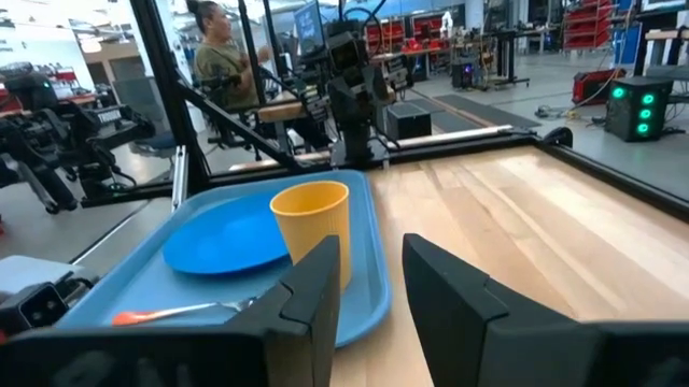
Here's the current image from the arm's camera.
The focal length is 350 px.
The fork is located 39 cm from the end effector's fingertips.
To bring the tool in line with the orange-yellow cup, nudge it left.
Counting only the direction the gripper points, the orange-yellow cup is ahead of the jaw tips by 20 cm.
